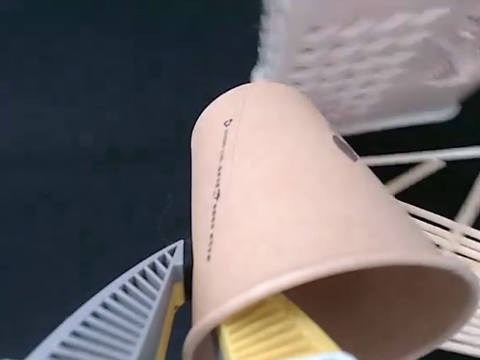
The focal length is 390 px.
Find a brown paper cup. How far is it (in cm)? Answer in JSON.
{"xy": [302, 240], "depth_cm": 8.7}
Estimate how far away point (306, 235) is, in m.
0.09
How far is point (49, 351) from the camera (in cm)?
8.0
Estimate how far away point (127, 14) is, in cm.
31.3
